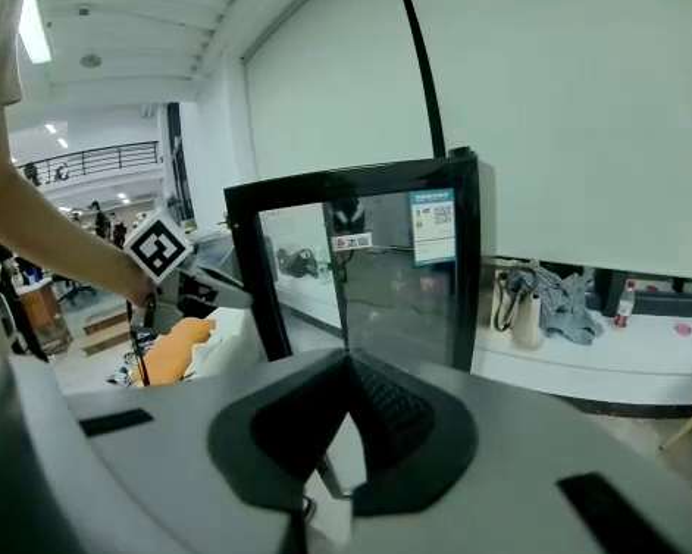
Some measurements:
Find a small printed label and give the pixel. (434, 227)
Relative to the camera, is the spot at pixel (425, 60) farther off than the spot at pixel (262, 71)? Write 1 for yes and 0 for no. 0
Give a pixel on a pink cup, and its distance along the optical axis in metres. not in the image
